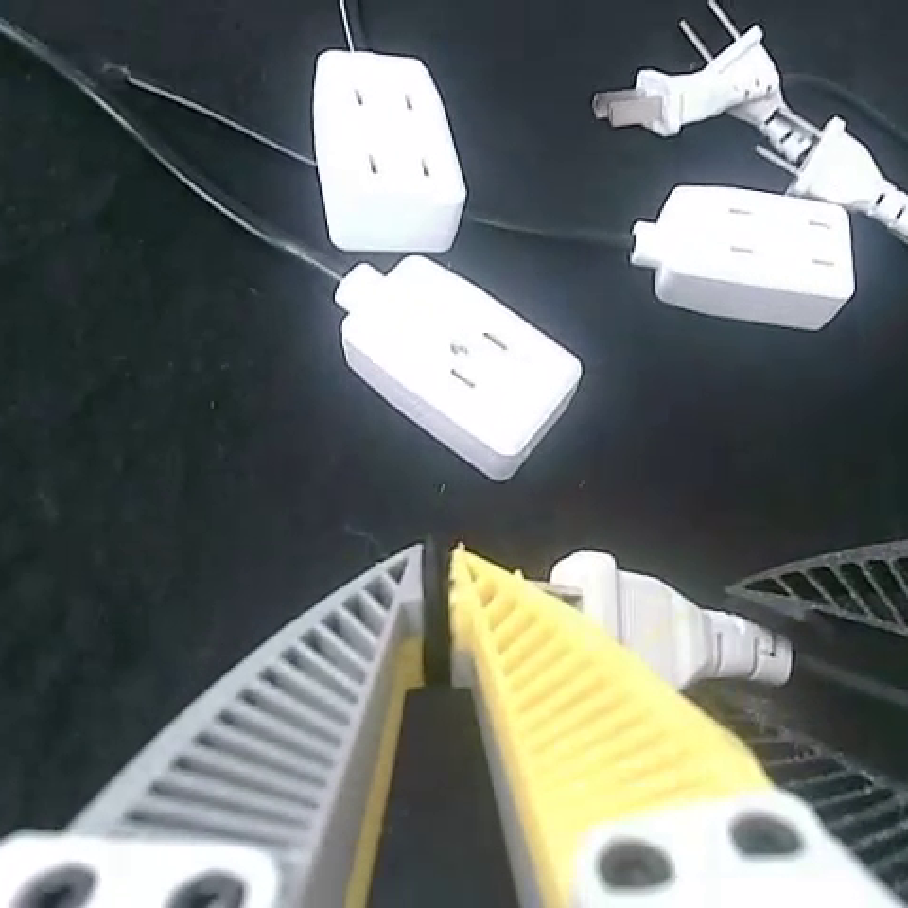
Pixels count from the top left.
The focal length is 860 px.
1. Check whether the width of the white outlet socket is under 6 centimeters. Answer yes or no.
Yes
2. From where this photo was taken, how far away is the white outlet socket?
Its depth is about 18.3 centimeters.
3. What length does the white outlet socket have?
Best guess, 5.6 centimeters.
